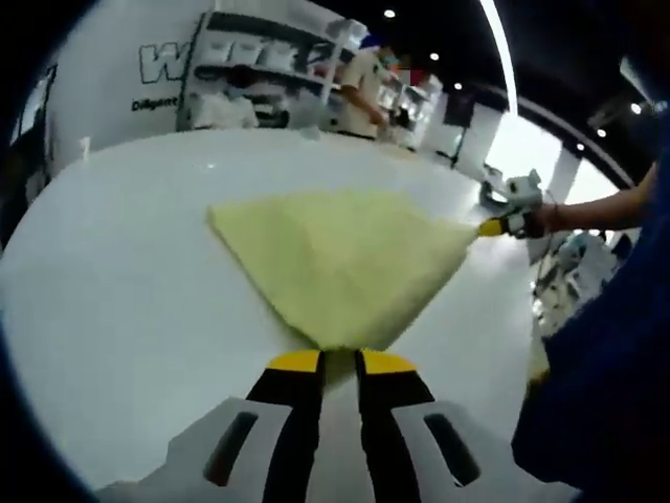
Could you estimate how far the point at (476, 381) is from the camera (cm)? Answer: Roughly 13.4 cm.
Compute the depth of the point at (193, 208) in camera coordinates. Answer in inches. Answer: Roughly 9.3 in.
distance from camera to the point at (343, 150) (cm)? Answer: Roughly 80.0 cm.
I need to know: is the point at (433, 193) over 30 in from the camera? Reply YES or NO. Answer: NO.
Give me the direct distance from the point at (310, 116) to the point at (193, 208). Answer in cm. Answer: Roughly 289.7 cm.
